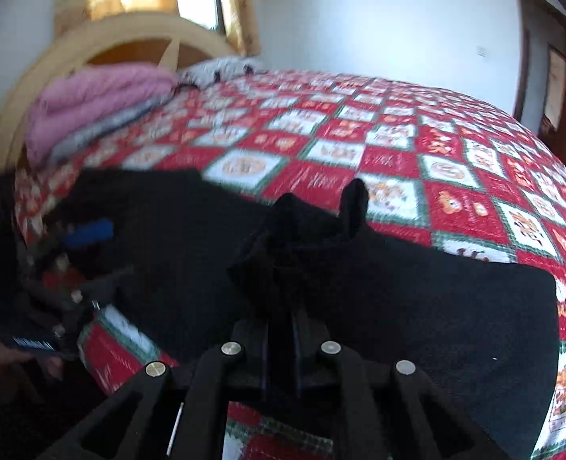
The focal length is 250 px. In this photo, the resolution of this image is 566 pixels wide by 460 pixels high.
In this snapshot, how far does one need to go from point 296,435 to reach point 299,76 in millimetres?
1258

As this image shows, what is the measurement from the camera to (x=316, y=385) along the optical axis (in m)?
0.060

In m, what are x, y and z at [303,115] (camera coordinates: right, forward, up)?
(0.044, 0.465, 0.235)

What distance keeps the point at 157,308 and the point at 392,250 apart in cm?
17.0

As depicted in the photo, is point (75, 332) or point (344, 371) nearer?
point (344, 371)

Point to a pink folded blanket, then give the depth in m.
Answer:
[97, 101], 0.497 m

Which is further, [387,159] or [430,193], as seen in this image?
[387,159]

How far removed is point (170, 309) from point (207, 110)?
579mm

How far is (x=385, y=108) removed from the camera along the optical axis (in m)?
0.539

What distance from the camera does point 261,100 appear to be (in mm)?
593

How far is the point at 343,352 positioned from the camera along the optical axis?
70mm

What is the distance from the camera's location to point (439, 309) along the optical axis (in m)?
0.119

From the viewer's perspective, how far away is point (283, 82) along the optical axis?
85.4 cm

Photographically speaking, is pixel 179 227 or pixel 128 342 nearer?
pixel 128 342

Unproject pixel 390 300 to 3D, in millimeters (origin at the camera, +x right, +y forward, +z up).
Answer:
(62, 128, -40)

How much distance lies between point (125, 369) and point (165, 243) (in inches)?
4.38

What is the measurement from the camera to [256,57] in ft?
5.115

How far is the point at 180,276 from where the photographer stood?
0.165 m
